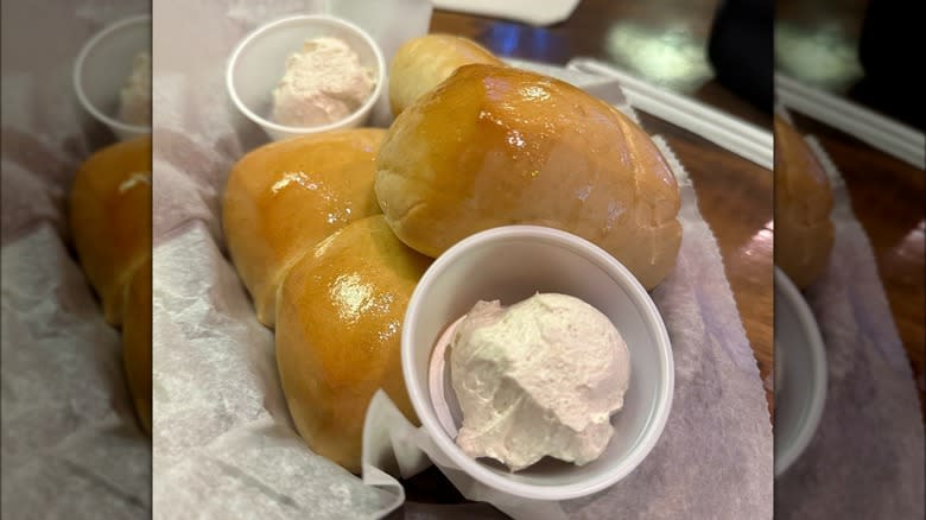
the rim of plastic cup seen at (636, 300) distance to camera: 215mm
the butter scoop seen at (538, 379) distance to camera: 197mm
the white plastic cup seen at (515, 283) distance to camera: 227mm
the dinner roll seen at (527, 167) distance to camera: 216mm
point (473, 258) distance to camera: 218mm
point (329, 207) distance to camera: 267mm
